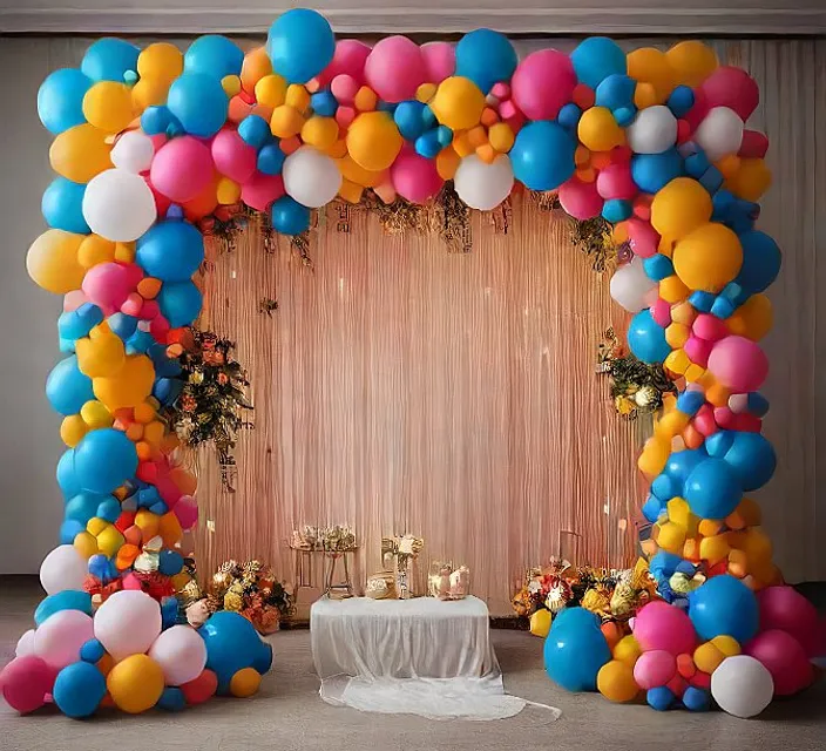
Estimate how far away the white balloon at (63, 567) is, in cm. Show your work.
Endpoints: (63, 544), (63, 591)
Actual size ≈ 17.9 cm
Size in pixels = 591 − 544 = 47 px
Focal length ≈ 1120 px
Distance = focal length × actual size / size in pixels = 1120 × 17.9 / 47 = 426.6 cm
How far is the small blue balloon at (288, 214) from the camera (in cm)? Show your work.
Endpoints: (270, 216), (310, 216)
Actual size ≈ 16.3 cm
Size in pixels = 310 − 270 = 40 px
Distance = focal length × actual size / size in pixels = 1120 × 16.3 / 40 = 456.4 cm
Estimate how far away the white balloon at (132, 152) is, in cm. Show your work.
Endpoints: (110, 153), (154, 153)
Actual size ≈ 16.9 cm
Size in pixels = 154 − 110 = 44 px
Distance = focal length × actual size / size in pixels = 1120 × 16.9 / 44 = 430.2 cm
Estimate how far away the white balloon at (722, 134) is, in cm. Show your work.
Endpoints: (718, 106), (718, 161)
Actual size ≈ 21.0 cm
Size in pixels = 161 − 106 = 55 px
Distance = focal length × actual size / size in pixels = 1120 × 21.0 / 55 = 427.6 cm
